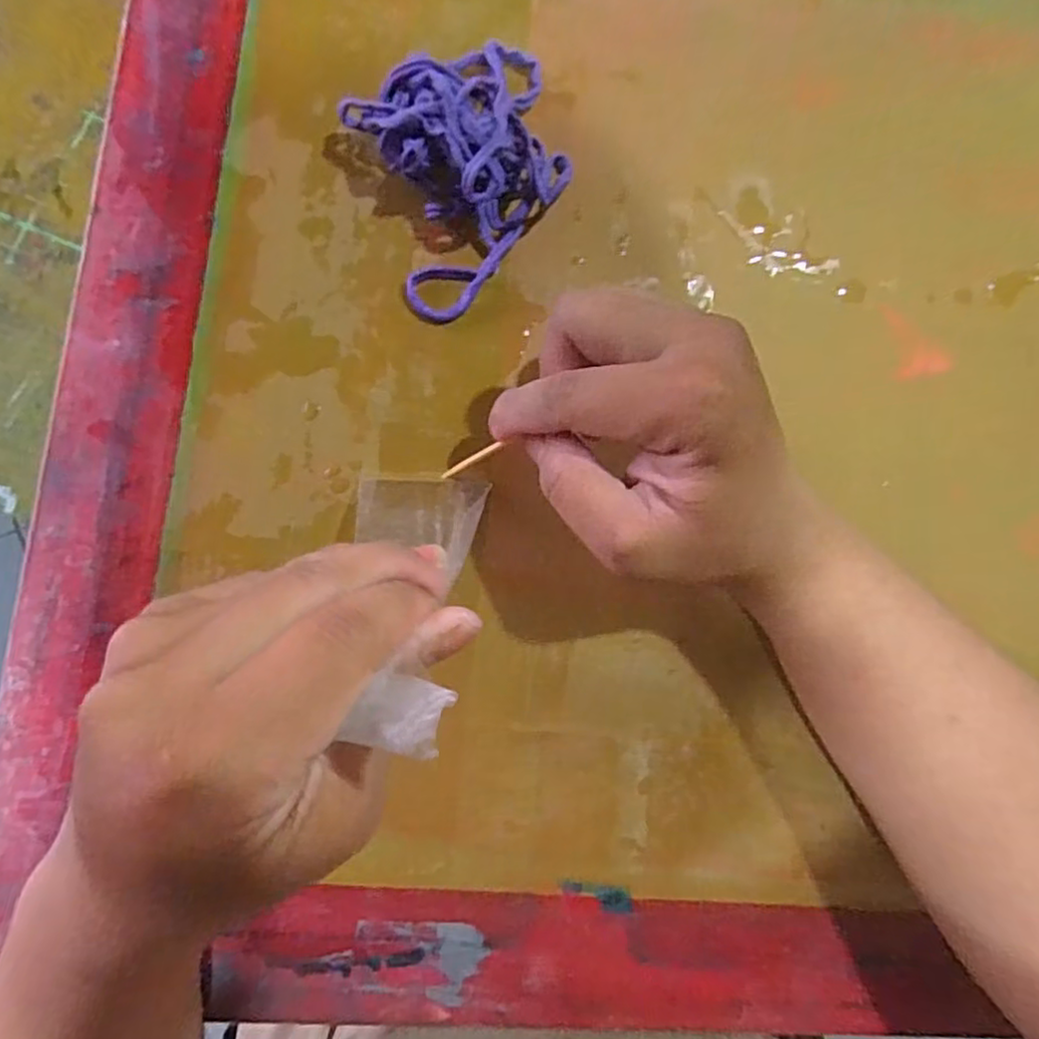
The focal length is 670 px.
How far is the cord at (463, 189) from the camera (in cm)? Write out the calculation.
Edges: (393, 68), (476, 299)
Physical size ≈ 8.5 cm
Size in pixels = √((476 − 393)² + (299 − 68)²) = 245 px
Distance = focal length × physical size / size in pixels = 670 × 8.5 / 245 = 23.2 cm
